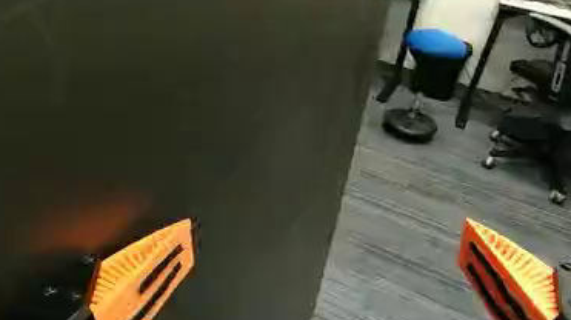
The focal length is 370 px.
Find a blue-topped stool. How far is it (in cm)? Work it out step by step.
Pixel: (439, 53)
Edges: (399, 138), (444, 31)
Size in pixels = sqrt((444 - 399)**2 + (138 - 31)**2) = 116 px
Real size ~ 61.5 cm
Distance = focal length * real size / size in pixels = 370 * 61.5 / 116 = 196.2 cm
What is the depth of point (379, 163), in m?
1.905
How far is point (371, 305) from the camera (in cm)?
118.5
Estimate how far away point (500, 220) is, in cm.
165.0
